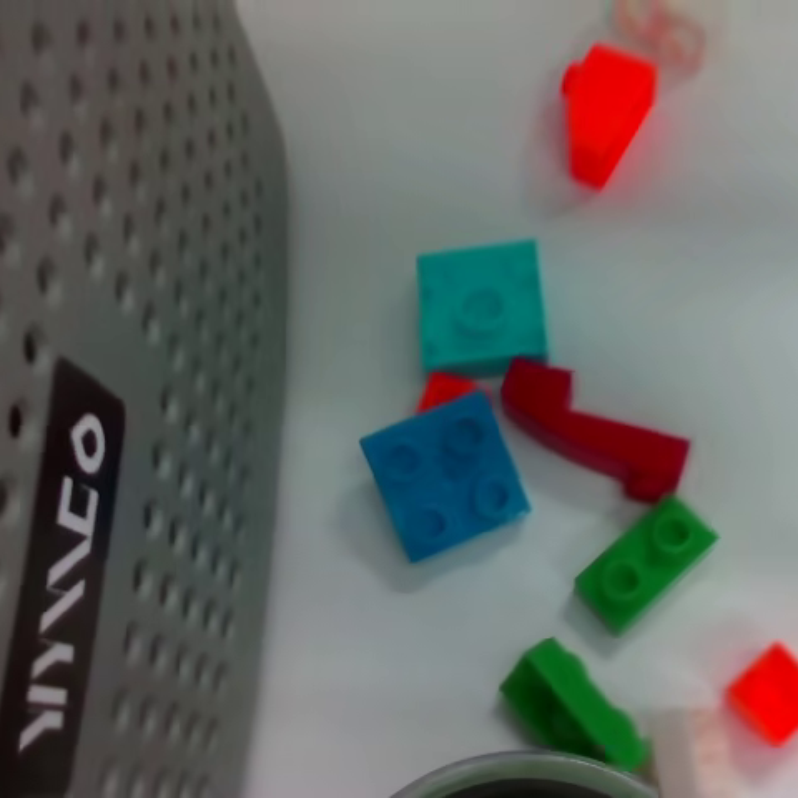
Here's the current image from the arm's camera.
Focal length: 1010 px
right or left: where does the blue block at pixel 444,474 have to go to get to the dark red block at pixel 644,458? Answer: right
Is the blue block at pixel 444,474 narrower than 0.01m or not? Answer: no
